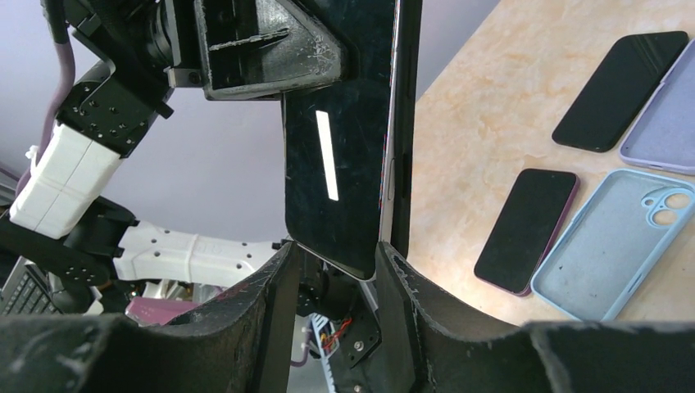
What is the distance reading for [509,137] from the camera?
483mm

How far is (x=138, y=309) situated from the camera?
0.821m

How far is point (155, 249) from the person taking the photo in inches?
17.19

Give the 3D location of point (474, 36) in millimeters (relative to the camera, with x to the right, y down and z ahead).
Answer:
(239, -307, 665)

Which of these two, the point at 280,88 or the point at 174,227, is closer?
the point at 280,88

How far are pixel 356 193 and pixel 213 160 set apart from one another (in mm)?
620

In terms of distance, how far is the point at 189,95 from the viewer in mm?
636

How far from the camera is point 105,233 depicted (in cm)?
42.1

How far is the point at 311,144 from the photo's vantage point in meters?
0.168

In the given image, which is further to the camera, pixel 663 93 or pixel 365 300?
pixel 365 300

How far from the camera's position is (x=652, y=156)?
335 mm

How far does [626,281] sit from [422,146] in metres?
0.377

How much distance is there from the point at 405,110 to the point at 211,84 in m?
0.103

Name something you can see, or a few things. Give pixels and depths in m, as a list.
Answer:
- phone (344, 147): 0.152 m
- black case (406, 123): 0.137 m

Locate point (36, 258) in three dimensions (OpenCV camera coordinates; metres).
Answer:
(-0.346, 0.066, 0.389)

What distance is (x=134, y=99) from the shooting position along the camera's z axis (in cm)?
26.9

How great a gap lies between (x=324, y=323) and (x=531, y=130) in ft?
1.388

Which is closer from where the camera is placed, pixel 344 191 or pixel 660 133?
pixel 344 191
